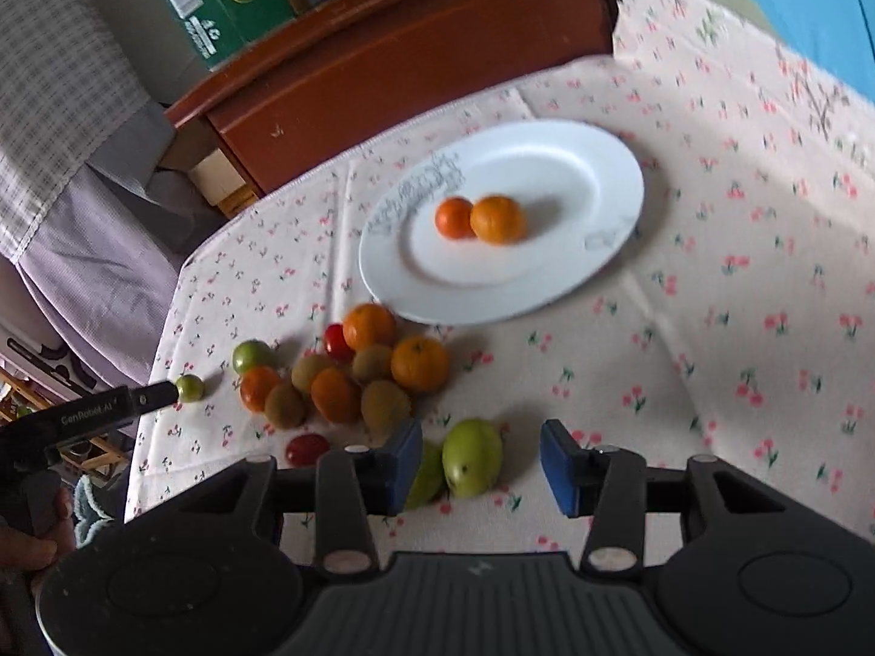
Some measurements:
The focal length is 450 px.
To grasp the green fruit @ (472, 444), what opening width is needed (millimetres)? About 27 millimetres.
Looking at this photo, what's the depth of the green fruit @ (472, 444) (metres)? About 0.195 metres from the camera.
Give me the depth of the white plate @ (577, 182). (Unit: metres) 0.304 metres, roughly.
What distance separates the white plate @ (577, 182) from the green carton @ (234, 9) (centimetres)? Around 35.7 centimetres.
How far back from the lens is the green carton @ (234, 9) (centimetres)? That's 30.1 centimetres.
